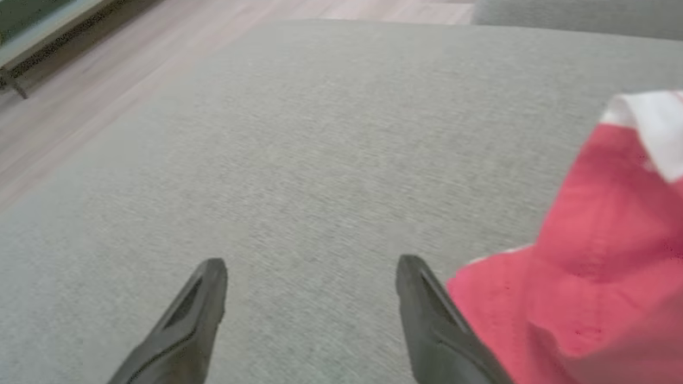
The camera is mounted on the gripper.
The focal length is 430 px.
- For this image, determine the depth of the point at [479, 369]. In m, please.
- The camera is 0.073 metres from the point at [479, 369].
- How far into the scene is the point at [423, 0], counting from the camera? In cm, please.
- The depth is 127.3 centimetres.
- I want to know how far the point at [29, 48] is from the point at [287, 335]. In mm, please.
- Looks like 2145 millimetres.
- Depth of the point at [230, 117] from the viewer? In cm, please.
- 33.6 centimetres or so.
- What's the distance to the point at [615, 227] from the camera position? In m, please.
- The depth is 0.119 metres.
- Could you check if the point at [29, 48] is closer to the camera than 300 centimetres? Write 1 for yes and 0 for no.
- 1
